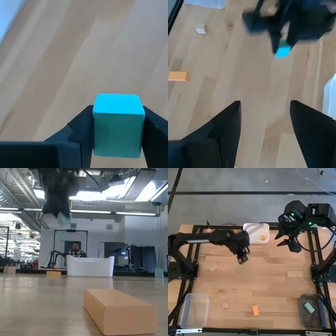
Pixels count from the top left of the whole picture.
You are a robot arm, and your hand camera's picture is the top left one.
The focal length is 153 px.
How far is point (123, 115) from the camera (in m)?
0.087
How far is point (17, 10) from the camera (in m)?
0.255
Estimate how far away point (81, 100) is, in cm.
27.6
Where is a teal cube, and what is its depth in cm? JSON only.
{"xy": [119, 123], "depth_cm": 8.8}
